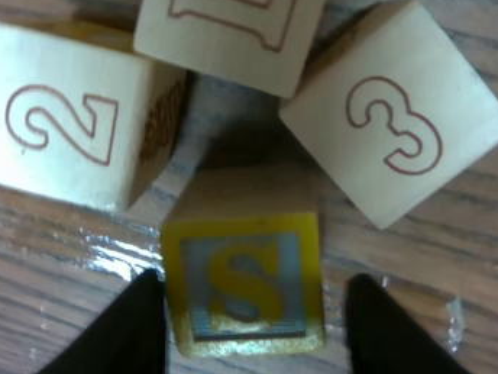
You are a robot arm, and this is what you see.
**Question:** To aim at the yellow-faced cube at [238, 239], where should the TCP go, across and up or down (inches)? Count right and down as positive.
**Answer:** [-0.2, -0.6]

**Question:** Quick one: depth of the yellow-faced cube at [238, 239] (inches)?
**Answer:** 3.4

